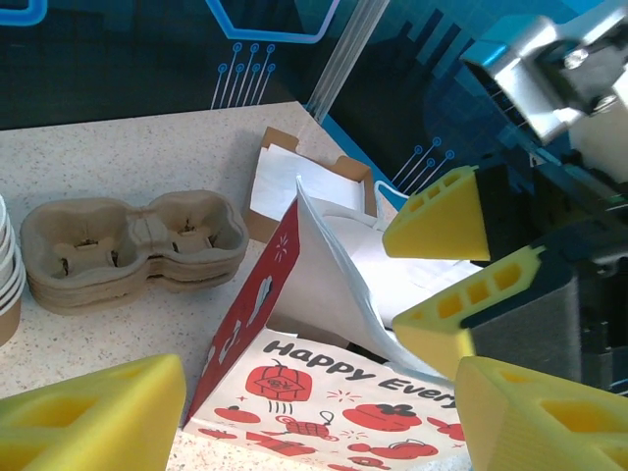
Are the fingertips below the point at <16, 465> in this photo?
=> no
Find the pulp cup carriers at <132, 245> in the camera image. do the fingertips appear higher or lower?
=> lower
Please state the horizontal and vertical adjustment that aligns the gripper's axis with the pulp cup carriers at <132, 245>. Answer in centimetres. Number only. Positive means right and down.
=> [-18.8, 11.0]
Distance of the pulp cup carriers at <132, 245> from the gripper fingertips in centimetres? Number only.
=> 34.2
